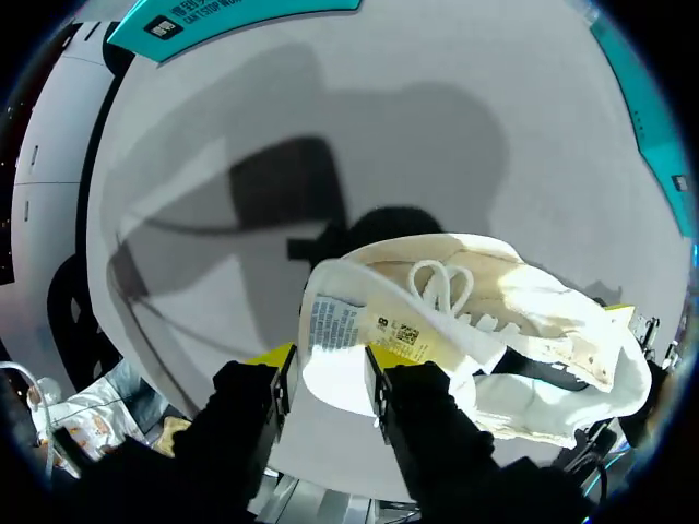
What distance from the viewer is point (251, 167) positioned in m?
0.177

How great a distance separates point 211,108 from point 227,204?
119mm

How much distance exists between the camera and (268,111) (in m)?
0.166

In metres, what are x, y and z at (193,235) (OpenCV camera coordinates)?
(-0.152, -0.026, 0.201)

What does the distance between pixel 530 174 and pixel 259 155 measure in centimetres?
22.4

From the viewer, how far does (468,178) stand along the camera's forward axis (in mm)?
141

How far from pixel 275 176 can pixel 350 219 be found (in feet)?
0.233

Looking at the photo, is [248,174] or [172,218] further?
[172,218]

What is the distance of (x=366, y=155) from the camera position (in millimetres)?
155

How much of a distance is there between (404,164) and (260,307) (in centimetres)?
16.6

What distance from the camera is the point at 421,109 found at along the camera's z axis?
14.0 centimetres

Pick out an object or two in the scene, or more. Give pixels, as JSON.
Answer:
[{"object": "white shoe tongue", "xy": [341, 328]}, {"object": "laces", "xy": [442, 286]}]

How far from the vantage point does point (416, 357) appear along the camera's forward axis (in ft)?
0.347

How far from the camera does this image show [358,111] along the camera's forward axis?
151mm

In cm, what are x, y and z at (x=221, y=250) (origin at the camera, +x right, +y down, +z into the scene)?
(-11.2, -1.0, 19.5)

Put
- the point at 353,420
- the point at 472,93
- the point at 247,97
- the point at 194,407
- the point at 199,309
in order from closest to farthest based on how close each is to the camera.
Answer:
1. the point at 472,93
2. the point at 247,97
3. the point at 353,420
4. the point at 199,309
5. the point at 194,407

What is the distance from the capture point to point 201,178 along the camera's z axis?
0.190 m

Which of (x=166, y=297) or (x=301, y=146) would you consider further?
(x=166, y=297)
